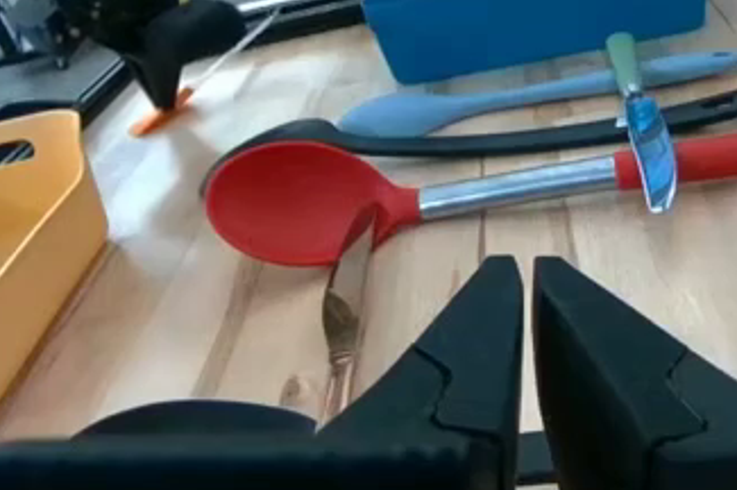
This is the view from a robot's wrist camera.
1. Is the red spoon near (293, 187) leftward or rightward of the gripper? Answer in JSON.
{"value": "left"}
2. Along the approach axis, how far is the red spoon near (293, 187) ahead of the jaws in cm? Answer in JSON.
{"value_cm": 25.9}
